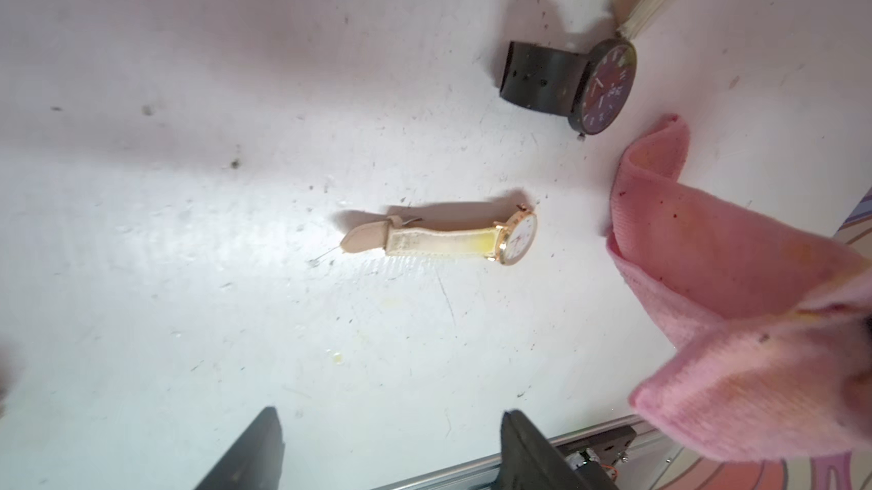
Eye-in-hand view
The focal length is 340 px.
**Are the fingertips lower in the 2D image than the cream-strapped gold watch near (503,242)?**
yes

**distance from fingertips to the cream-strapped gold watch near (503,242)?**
0.120 m

